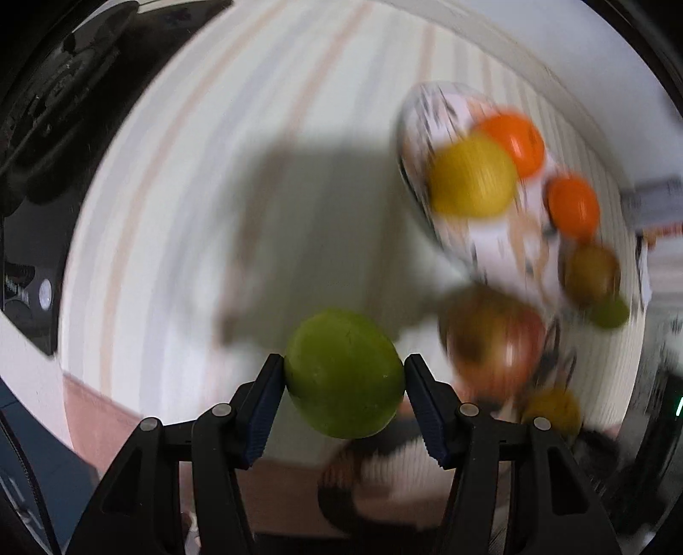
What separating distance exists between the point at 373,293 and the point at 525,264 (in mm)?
136

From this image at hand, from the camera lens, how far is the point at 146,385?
0.127 m

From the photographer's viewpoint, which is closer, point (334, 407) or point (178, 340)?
point (334, 407)

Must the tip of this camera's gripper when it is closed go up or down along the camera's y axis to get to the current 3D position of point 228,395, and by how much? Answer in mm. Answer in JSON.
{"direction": "down", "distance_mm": 29}

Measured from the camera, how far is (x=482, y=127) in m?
0.144

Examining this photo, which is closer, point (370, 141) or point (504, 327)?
point (504, 327)

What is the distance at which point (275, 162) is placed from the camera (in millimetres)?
147

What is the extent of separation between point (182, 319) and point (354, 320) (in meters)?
0.106

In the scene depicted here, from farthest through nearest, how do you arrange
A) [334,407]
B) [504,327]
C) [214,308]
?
[214,308]
[504,327]
[334,407]

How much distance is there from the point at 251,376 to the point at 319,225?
0.099m

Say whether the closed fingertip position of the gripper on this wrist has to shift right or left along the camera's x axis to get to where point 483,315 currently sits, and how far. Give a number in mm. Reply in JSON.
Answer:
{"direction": "right", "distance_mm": 77}

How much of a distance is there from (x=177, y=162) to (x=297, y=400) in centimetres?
16.2

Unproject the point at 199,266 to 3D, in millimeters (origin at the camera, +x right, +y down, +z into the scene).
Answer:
(-84, -14, 137)

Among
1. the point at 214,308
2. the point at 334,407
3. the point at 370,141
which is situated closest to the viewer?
the point at 334,407

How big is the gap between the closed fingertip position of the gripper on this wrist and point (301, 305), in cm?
4.0

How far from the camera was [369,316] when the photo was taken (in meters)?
0.158

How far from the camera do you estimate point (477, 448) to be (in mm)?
53

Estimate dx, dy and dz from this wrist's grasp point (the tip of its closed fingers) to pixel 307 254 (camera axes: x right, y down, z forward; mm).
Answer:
(-21, -56, 20)

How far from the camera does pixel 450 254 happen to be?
14.0cm

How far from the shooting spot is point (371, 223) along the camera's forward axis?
159 millimetres

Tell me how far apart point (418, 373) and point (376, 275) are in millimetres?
78

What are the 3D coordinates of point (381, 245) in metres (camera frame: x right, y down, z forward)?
(0.024, -0.028, 0.160)

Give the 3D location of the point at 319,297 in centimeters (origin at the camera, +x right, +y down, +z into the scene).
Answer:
(-1.4, 0.4, 15.2)

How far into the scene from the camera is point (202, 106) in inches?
5.32

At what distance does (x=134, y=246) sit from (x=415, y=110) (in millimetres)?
205

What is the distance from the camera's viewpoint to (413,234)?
165 millimetres

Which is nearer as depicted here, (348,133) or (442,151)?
(442,151)
